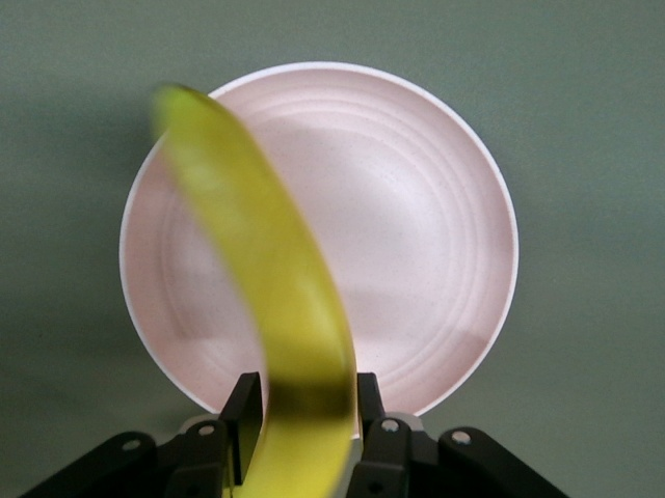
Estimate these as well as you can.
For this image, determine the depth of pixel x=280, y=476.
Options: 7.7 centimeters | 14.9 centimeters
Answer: 14.9 centimeters
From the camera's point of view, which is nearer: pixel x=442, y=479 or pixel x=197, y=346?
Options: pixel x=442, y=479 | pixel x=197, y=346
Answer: pixel x=442, y=479
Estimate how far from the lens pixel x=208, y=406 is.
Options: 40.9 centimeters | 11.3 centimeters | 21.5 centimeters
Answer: 21.5 centimeters
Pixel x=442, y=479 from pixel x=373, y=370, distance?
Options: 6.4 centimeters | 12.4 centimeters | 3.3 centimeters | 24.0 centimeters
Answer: 12.4 centimeters
